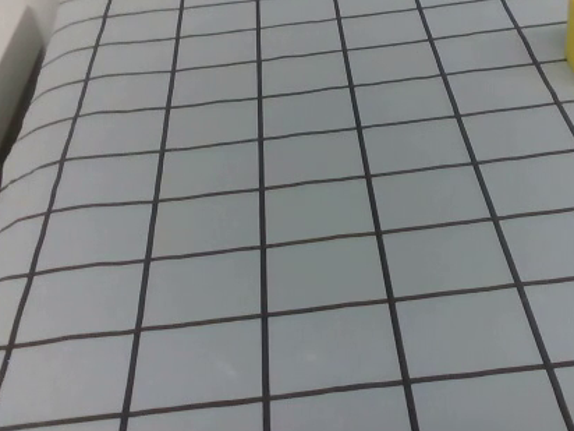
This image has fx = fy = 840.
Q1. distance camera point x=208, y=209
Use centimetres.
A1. roughly 39.9 cm

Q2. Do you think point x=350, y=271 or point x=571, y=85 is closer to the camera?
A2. point x=350, y=271

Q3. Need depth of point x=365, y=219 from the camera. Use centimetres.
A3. roughly 37.9 cm

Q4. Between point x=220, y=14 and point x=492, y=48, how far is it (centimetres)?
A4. roughly 18.3 cm

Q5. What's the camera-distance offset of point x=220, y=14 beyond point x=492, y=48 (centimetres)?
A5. roughly 7.9 cm

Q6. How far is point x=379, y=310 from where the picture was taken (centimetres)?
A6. roughly 33.3 cm

